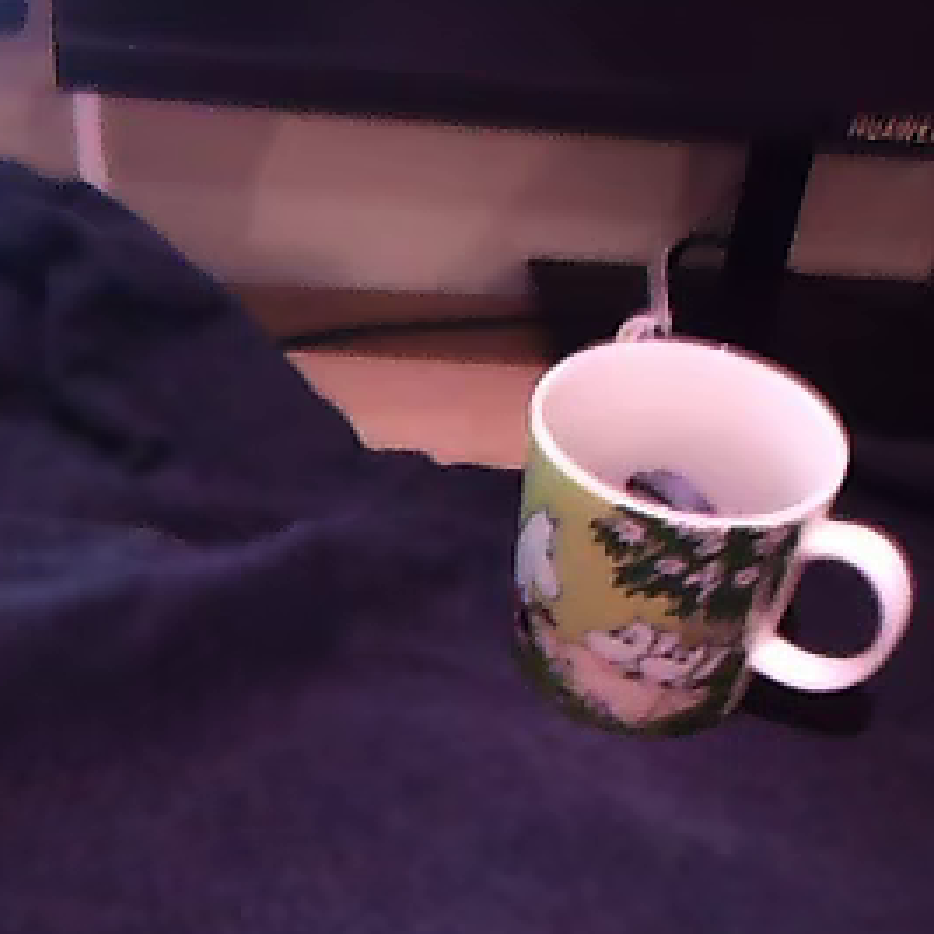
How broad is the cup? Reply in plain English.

About 11.2 cm.

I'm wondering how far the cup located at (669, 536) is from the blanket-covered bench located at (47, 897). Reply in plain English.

~16.8 cm

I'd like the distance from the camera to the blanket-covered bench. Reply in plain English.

About 34.9 cm.

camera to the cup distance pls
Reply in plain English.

38.3 cm, roughly.

